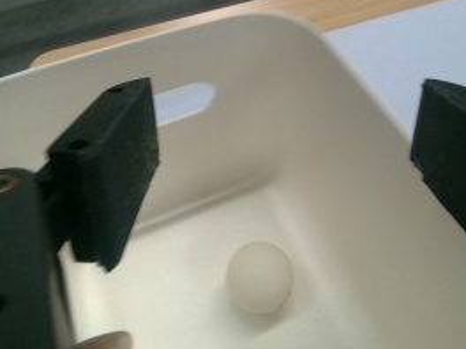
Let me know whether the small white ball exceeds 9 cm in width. No
